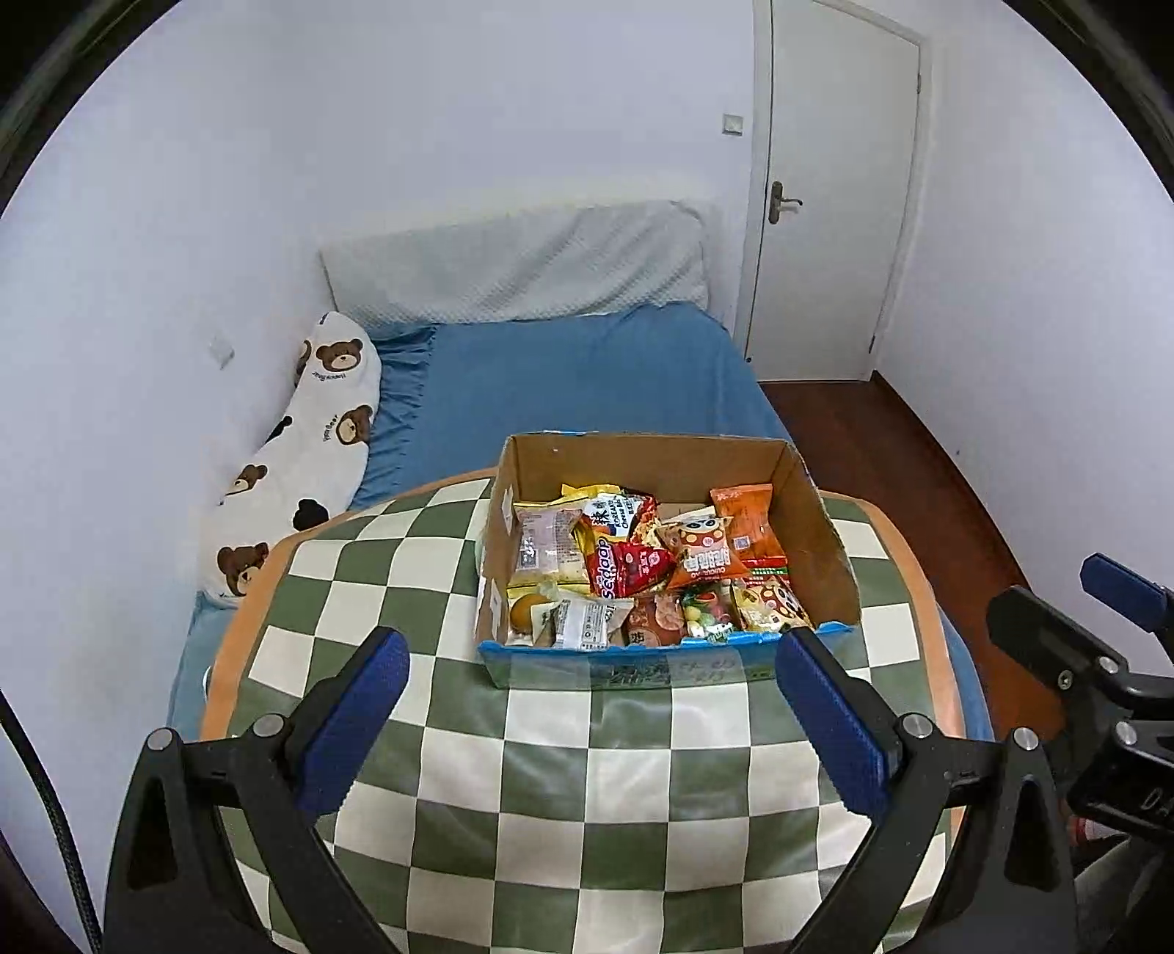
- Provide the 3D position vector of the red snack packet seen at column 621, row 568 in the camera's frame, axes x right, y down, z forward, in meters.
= (0.036, 0.075, 0.456)
